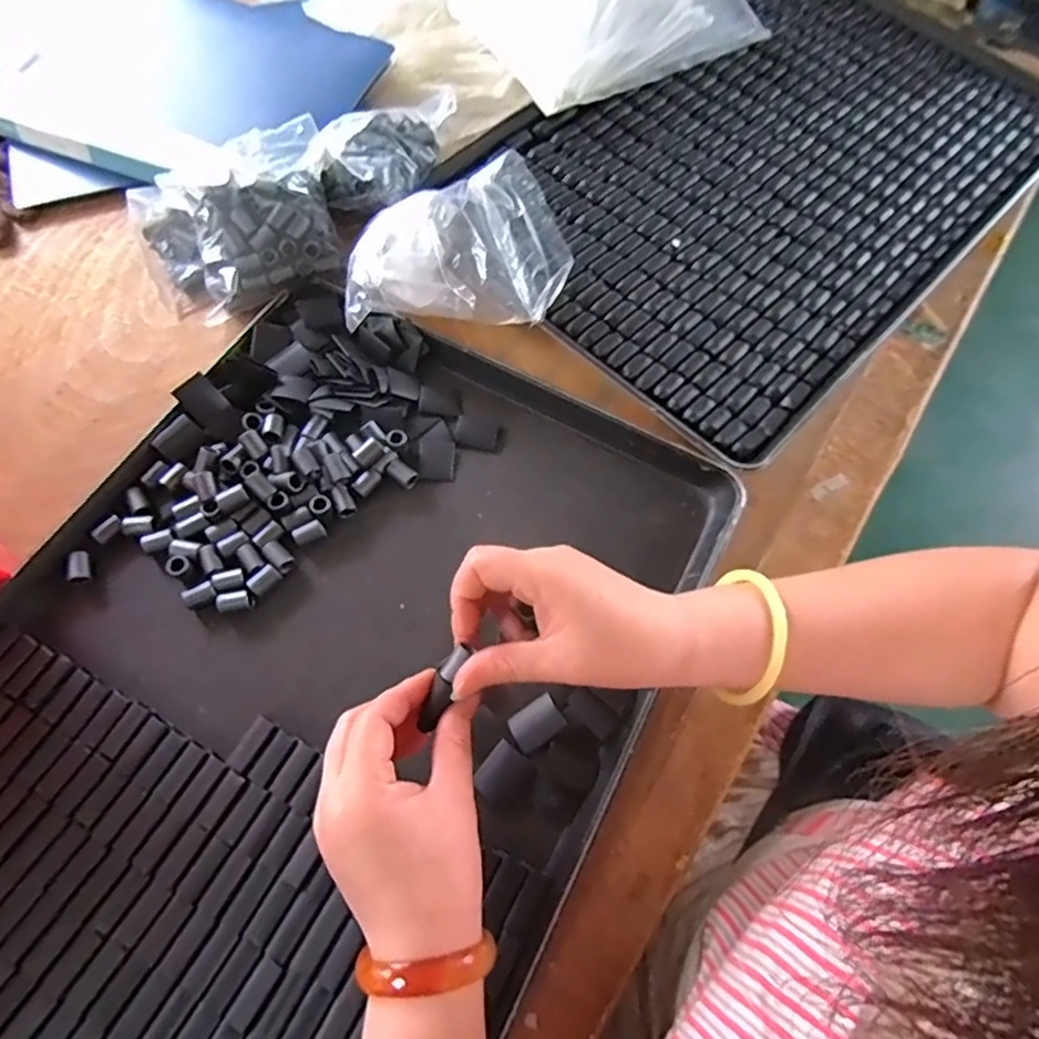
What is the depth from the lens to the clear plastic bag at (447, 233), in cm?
49.4
